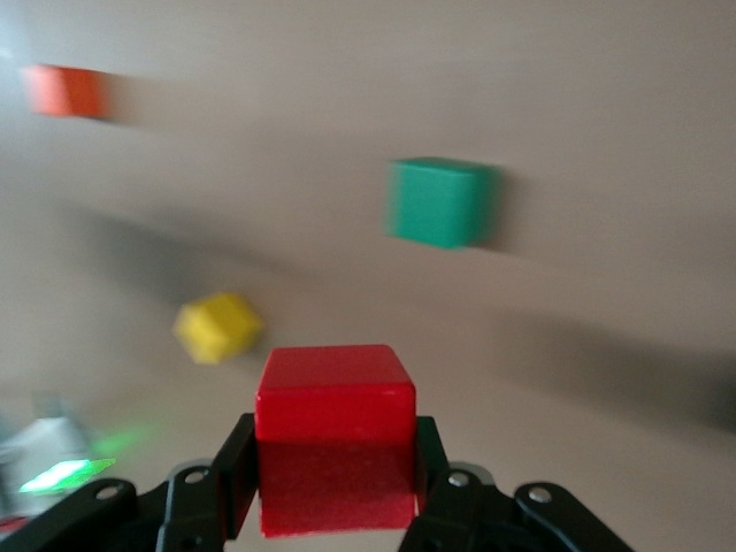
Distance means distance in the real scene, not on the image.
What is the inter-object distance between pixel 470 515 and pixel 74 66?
65.1cm

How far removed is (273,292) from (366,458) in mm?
317

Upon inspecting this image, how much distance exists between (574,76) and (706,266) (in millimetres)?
128

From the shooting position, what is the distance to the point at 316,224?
1.255ft

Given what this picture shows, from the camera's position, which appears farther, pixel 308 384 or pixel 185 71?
pixel 185 71

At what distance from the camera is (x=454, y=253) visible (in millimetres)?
319

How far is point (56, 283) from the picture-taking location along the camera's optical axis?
2.371ft

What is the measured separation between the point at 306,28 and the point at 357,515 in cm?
33.4

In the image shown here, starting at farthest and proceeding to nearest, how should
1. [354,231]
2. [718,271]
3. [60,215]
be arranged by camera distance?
[60,215], [354,231], [718,271]

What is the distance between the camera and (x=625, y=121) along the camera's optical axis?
243mm

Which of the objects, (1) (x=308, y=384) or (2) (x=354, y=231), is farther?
(2) (x=354, y=231)

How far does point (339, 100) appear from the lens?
13.29 inches

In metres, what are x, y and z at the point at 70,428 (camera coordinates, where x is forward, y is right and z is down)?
(0.866, -0.590, 0.296)

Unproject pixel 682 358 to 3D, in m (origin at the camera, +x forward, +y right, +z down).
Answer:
(0.257, 0.182, 0.047)

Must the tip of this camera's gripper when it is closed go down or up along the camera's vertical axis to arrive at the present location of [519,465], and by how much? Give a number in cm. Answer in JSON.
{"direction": "down", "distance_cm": 8.2}

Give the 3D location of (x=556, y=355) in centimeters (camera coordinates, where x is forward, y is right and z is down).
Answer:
(29.8, 12.4, 5.3)

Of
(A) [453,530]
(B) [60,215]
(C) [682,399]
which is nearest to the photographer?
(A) [453,530]

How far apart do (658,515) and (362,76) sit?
1.182ft

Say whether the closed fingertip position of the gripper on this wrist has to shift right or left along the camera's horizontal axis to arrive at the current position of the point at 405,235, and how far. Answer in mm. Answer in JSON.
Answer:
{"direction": "right", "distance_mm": 32}

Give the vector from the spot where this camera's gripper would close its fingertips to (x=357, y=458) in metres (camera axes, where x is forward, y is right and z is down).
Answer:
(-0.027, 0.007, -0.004)

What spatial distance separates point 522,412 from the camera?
322mm

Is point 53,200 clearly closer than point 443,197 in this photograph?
No

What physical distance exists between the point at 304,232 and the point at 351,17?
0.561 ft

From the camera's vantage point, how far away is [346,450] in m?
0.136

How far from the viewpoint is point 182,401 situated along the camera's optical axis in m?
0.592

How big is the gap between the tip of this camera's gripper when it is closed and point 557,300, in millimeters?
187

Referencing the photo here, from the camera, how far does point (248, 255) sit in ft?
1.449
